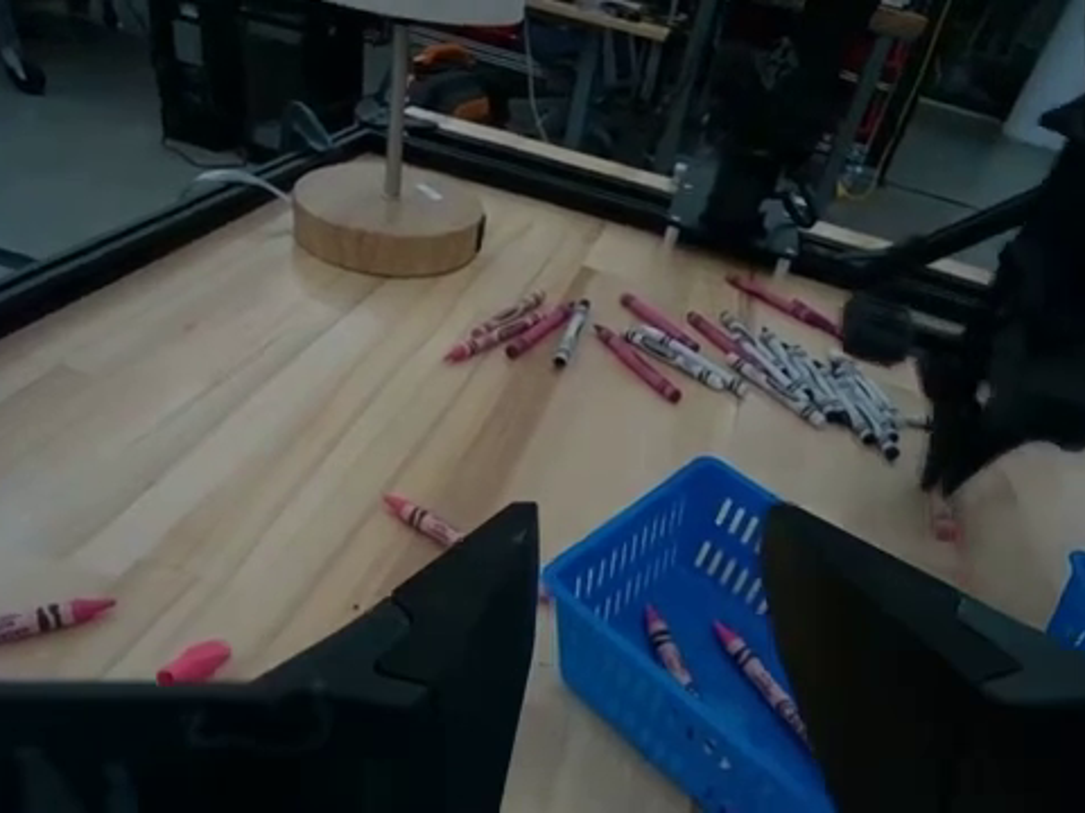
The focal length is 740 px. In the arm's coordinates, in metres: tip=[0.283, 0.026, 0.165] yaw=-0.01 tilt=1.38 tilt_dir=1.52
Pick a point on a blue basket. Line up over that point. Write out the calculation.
Blue basket: at (667, 556)
Where the gripper would land: below the picture
Error right in the picture ≈ 0.053 m
Error up in the picture ≈ 0.163 m
Picture right, in the arm's axes = (cos(yaw), sin(yaw)) = (cos(-0.01), sin(-0.01)) = (1.000, -0.010)
Picture up, in the arm's axes = (-sin(yaw), cos(yaw)) = (0.010, 1.000)
Move = error right * picture right + error up * picture up = 0.053 * (1.000, -0.010) + 0.163 * (0.010, 1.000) = (0.055, 0.162) m
Target = tip + move = (0.283, 0.026) + (0.055, 0.162) = (0.338, 0.188) m
Length of the move = sqrt(0.055^2 + 0.162^2) = 0.171 m
Lined up to begin with (within 0.02 m)? 0.171 >= 0.02, so no
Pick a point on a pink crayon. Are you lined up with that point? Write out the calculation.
Pink crayon: at (5, 628)
Where the gripper would land: below the picture
Error right in the picture ≈ -0.183 m
Error up in the picture ≈ 0.090 m
Picture right, in the arm's axes = (cos(yaw), sin(yaw)) = (cos(-0.01), sin(-0.01)) = (1.000, -0.010)
Picture up, in the arm's axes = (-sin(yaw), cos(yaw)) = (0.010, 1.000)
Move = error right * picture right + error up * picture up = -0.183 * (1.000, -0.010) + 0.090 * (0.010, 1.000) = (-0.182, 0.092) m
Target = tip + move = (0.283, 0.026) + (-0.182, 0.092) = (0.101, 0.118) m
Length of the move = sqrt((-0.182)^2 + 0.092^2) = 0.204 m
Lined up (within 0.02 m)? 0.204 >= 0.02, so no
